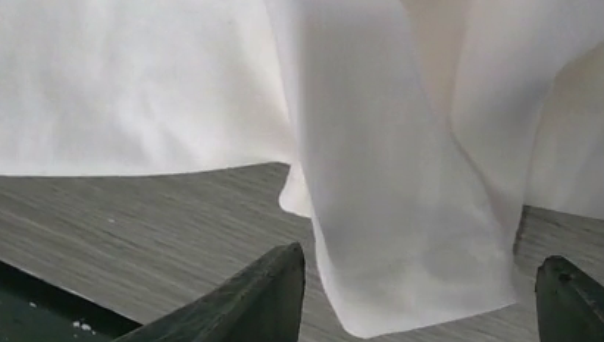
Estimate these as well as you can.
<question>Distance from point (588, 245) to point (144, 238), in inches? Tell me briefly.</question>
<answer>Straight-line distance, point (144, 238) to point (588, 245): 6.3 inches.</answer>
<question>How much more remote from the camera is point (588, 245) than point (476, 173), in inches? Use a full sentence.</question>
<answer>Depth-wise, point (588, 245) exceeds point (476, 173) by 0.9 inches.</answer>
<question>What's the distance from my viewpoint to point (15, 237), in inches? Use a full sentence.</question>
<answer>The distance from the camera to point (15, 237) comes out to 11.4 inches.</answer>
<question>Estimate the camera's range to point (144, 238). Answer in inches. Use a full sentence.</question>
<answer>From the lens, point (144, 238) is about 9.8 inches away.</answer>
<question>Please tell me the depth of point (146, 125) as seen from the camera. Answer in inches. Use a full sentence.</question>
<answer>The estimated depth of point (146, 125) from the camera is 8.5 inches.</answer>
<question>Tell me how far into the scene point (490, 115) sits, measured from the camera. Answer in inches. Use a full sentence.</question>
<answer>The camera sees point (490, 115) at a depth of 5.1 inches.</answer>
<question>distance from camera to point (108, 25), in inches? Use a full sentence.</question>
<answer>From where the picture was taken, point (108, 25) is about 8.3 inches away.</answer>
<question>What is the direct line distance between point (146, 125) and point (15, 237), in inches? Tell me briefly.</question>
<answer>Straight-line distance, point (146, 125) to point (15, 237): 4.2 inches.</answer>
